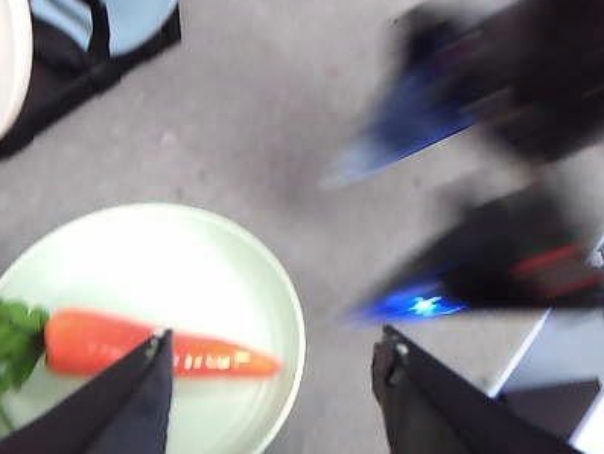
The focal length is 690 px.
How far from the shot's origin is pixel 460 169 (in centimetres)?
53.9

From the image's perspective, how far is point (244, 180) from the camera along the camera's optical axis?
1.699ft

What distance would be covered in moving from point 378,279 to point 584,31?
268 mm

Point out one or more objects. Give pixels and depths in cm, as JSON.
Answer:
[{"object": "plate", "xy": [160, 264], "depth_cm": 47.0}]

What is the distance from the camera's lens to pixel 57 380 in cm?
42.1

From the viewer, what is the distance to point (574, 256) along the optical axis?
0.253 metres

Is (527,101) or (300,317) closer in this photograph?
(527,101)

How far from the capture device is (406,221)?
20.02 inches

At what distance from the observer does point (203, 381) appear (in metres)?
0.427

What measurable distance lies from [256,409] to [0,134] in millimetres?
246

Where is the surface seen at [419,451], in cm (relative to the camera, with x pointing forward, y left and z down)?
(10.7, -1.8, 3.4)

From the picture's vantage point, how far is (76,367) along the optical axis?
0.411 metres

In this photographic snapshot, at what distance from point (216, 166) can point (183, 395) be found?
180 mm

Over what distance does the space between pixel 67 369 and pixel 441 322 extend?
0.789ft

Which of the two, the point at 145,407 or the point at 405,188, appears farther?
the point at 405,188

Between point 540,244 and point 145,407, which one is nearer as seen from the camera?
point 145,407

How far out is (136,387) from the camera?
10.4 centimetres

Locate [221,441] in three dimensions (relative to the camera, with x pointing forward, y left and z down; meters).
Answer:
(0.409, 0.048, 0.126)
